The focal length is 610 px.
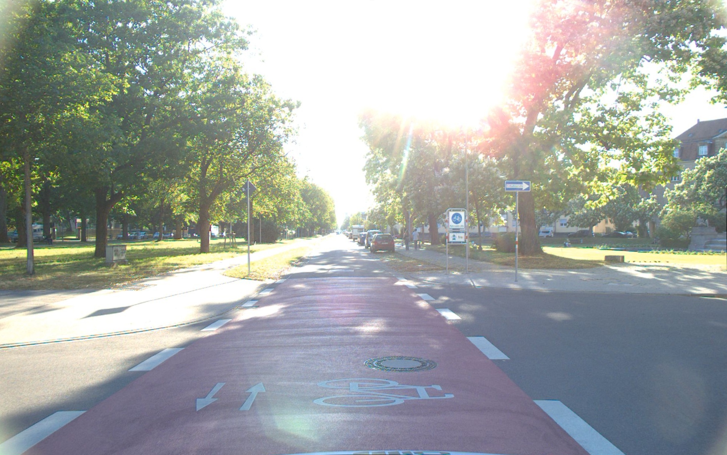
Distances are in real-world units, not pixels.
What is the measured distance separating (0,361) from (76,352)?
0.92 m

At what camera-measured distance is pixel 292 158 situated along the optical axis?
39.2 m

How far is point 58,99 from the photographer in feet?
52.1

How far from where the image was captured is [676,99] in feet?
91.6

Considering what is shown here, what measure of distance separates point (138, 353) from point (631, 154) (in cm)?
2859

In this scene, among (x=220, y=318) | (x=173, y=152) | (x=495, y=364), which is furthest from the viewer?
(x=173, y=152)

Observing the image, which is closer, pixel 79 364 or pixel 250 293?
pixel 79 364

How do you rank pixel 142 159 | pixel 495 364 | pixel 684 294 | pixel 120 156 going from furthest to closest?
pixel 142 159 > pixel 120 156 > pixel 684 294 > pixel 495 364

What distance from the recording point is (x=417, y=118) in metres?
27.6

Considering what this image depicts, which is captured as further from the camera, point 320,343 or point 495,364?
point 320,343

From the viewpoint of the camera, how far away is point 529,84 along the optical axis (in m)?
25.3

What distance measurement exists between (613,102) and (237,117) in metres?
16.6

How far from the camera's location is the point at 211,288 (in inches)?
660

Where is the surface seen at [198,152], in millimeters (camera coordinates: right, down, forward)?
(-9227, -3690, 33096)

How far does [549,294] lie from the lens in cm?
1448

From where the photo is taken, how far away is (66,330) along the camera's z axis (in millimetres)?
10033

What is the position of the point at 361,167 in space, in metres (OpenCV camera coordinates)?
(-0.96, -6.83, 77.89)

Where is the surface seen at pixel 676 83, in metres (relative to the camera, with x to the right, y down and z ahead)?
(14.03, -6.07, 27.92)

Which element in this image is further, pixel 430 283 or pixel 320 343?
pixel 430 283

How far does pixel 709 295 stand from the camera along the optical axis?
1501 centimetres

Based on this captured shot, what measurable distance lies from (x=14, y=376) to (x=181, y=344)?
7.55ft

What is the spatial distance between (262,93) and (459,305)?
1770 centimetres

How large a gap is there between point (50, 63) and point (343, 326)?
36.8ft
